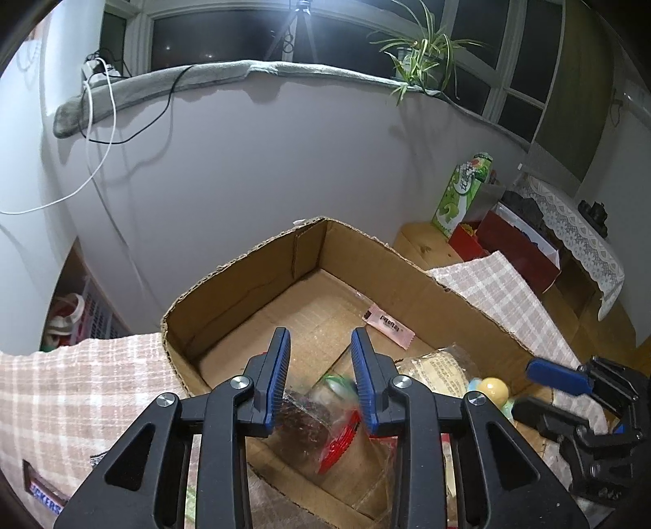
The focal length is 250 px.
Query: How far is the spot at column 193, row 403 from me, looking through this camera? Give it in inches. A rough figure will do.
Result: It's roughly 3in from the lens.
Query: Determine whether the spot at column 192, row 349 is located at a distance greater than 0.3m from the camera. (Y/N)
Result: N
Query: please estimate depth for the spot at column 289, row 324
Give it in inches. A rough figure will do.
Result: Close to 8in.
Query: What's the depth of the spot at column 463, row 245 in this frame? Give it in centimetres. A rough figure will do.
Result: About 71cm from the camera.
